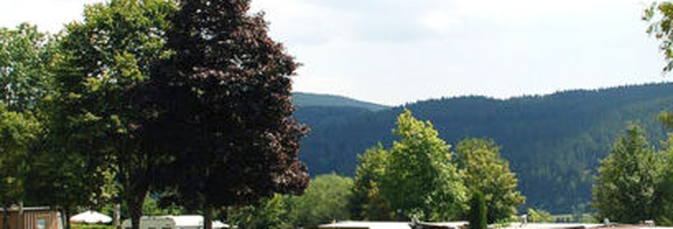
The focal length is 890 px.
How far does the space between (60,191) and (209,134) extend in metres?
7.30

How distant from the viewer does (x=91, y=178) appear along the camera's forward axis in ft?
123

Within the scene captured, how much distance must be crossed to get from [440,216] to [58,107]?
118 feet

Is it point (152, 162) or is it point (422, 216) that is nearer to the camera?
point (152, 162)

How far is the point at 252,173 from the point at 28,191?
9.86 meters

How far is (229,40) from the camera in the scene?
3399 cm

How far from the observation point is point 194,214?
195 ft

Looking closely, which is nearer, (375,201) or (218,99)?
(218,99)

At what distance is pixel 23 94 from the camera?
59.7 m

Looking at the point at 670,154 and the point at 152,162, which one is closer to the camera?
the point at 152,162

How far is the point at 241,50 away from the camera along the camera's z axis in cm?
3428

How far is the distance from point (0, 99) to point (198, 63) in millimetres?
30195

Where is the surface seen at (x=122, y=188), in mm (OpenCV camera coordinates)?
(-9542, 3359, 41624)

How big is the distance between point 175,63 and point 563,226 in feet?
62.8

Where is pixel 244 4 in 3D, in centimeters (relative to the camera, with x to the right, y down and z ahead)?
(-348, -423, 3511)

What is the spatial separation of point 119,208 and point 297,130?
4329 cm

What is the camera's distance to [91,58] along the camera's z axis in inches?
1437

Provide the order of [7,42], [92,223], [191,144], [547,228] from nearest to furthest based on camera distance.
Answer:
[191,144]
[547,228]
[7,42]
[92,223]

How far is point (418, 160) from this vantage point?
65747mm

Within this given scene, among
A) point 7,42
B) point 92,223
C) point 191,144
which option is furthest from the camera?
point 92,223

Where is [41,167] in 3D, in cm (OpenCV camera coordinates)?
(-1133, 207, 3627)

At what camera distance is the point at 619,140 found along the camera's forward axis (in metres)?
71.0

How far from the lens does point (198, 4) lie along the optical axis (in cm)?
3466
